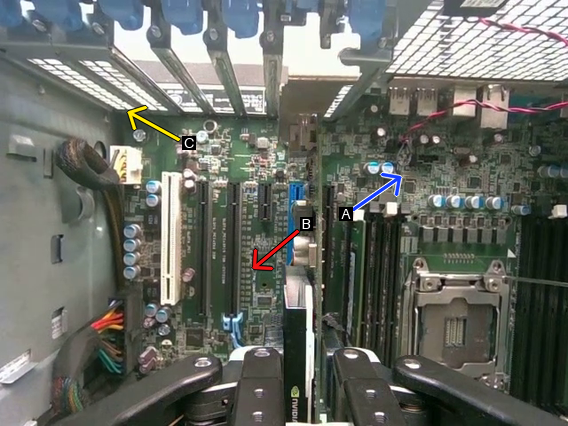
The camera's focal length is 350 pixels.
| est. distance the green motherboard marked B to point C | 13.1cm |
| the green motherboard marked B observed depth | 23.9cm |
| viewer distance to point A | 23.8cm |
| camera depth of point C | 22.5cm |
